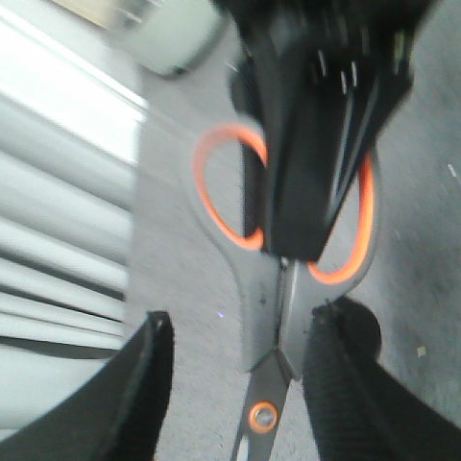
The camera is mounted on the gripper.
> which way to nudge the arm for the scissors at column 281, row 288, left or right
Right.
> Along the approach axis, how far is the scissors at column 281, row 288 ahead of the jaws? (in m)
0.059 metres.
